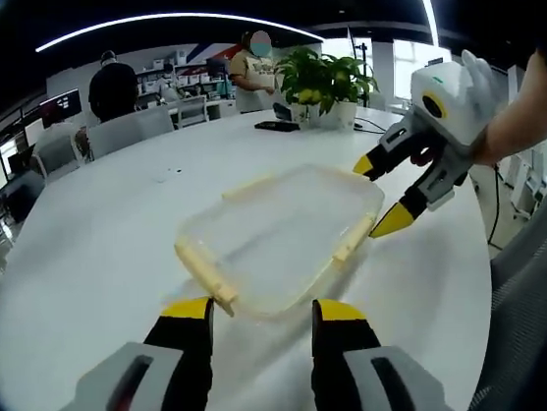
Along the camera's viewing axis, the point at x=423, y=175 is 16.2 cm out.
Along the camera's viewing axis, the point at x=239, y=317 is 15.3 cm out.
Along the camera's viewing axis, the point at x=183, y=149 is 57.0 cm out.
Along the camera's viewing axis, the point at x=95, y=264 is 18.9 cm out.
